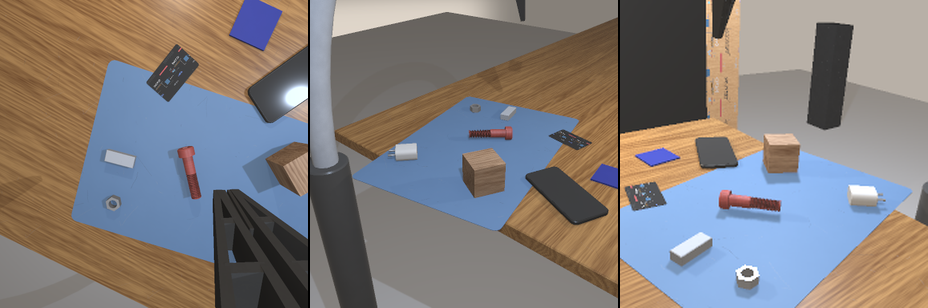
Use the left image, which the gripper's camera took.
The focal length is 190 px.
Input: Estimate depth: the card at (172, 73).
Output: 34.2 centimetres
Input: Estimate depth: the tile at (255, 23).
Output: 31.2 centimetres
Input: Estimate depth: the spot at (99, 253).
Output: 42.1 centimetres
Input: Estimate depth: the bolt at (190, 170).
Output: 34.4 centimetres
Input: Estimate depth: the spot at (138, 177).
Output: 38.2 centimetres
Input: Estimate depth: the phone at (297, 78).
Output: 31.4 centimetres
